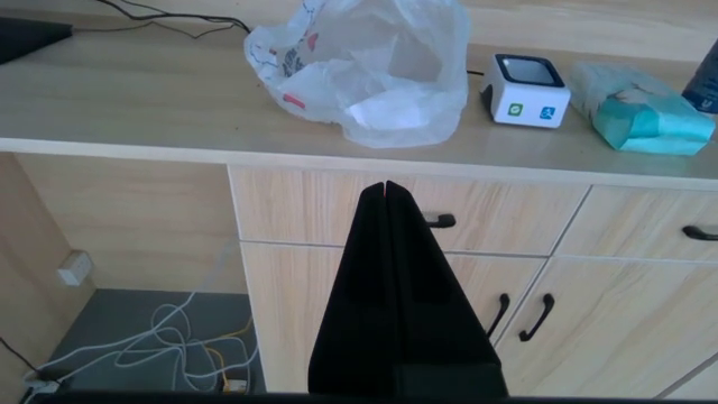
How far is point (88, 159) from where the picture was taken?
Maybe 96.4 centimeters.
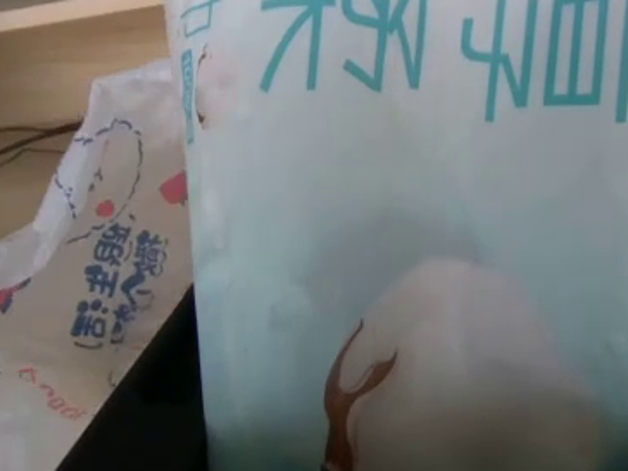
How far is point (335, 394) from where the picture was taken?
Maybe 7.6 centimeters.
